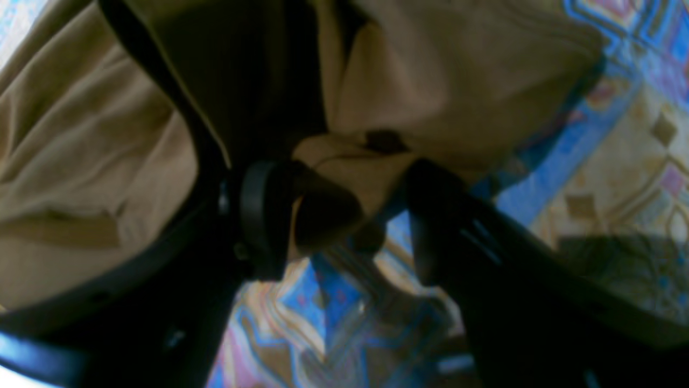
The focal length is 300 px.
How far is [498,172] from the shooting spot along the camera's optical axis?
0.09m

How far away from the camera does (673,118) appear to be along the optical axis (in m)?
0.09

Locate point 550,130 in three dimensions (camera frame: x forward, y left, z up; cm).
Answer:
(9.7, -6.8, 2.1)

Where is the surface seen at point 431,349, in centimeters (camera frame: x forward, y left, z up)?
(10.8, -3.2, -5.7)

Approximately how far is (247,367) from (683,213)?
17.2cm

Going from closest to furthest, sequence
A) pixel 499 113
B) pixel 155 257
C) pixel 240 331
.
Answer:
pixel 155 257
pixel 499 113
pixel 240 331

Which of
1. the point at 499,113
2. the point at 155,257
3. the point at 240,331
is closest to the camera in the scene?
the point at 155,257

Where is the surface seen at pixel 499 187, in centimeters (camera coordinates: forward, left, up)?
(9.5, -5.0, 0.2)

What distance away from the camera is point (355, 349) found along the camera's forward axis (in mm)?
118

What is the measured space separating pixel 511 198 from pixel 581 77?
0.04 meters

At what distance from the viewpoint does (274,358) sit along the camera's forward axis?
13.0cm

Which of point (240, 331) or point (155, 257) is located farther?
point (240, 331)

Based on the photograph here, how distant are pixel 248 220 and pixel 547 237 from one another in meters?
0.10

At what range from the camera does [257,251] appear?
8.4 cm

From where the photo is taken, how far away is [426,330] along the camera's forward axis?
109 mm

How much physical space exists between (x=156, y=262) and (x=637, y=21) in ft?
0.50

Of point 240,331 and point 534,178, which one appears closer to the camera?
point 534,178

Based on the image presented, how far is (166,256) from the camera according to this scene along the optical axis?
0.06m

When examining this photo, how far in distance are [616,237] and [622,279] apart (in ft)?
0.04

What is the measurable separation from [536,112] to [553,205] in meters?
0.03

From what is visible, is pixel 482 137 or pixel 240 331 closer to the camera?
pixel 482 137

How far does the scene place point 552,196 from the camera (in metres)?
0.10

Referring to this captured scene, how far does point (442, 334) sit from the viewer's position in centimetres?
10.7
